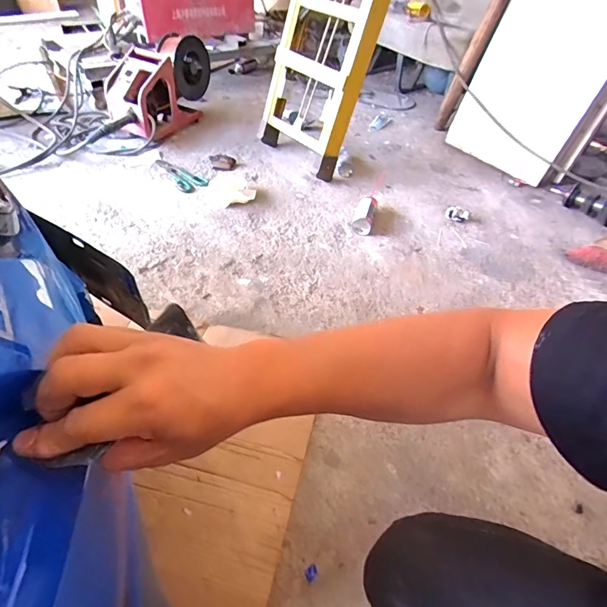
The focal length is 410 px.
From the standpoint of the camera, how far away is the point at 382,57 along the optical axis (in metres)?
2.515

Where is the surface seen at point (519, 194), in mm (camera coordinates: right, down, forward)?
(899, -454, 1701)

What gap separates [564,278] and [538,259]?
0.110 m

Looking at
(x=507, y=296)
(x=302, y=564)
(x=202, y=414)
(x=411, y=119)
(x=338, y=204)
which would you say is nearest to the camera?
(x=202, y=414)

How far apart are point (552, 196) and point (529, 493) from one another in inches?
52.03

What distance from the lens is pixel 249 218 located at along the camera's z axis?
1.452m

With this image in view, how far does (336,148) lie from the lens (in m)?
1.596

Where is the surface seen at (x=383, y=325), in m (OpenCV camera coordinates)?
(0.063, 0.018, 0.323)

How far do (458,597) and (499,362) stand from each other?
0.897 ft

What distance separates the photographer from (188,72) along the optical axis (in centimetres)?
189.0

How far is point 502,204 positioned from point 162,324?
1.650 metres

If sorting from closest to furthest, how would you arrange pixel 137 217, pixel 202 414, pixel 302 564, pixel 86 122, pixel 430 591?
pixel 202 414 < pixel 430 591 < pixel 302 564 < pixel 137 217 < pixel 86 122

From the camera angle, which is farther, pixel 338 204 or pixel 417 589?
pixel 338 204

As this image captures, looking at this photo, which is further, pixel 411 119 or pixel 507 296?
pixel 411 119

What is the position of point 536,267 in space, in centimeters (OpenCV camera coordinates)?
(75.8, -11.8, 132.8)

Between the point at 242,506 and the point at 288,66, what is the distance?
1.562 m

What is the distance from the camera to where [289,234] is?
1.408 meters

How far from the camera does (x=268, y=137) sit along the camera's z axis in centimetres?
184.4

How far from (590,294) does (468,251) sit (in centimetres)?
37.4

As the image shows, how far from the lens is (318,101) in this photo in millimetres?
2215

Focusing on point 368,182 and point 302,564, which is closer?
point 302,564

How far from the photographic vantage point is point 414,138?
2.048m

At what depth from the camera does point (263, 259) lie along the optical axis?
128.6 cm
